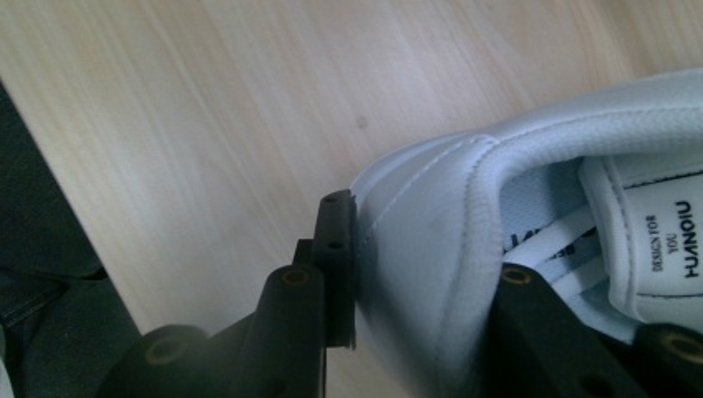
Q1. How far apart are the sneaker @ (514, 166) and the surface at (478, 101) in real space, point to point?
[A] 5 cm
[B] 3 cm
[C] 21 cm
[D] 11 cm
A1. D

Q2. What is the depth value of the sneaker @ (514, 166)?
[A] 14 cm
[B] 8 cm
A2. B

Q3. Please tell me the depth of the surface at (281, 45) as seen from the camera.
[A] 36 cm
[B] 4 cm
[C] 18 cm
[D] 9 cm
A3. C

